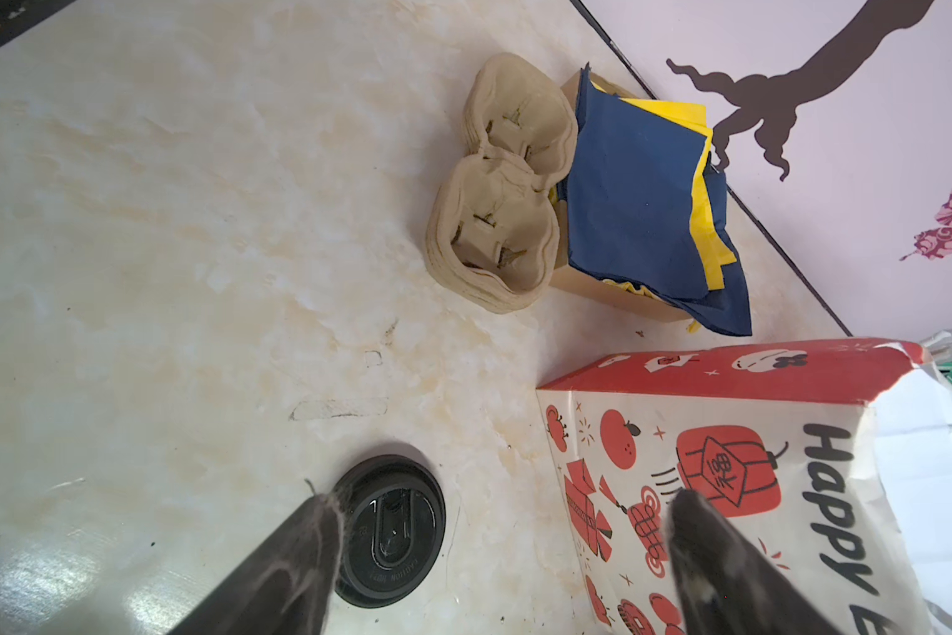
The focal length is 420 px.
From fingertips to the round black sip lid at [391, 497], what's the distance (cm)?
About 23.4 centimetres
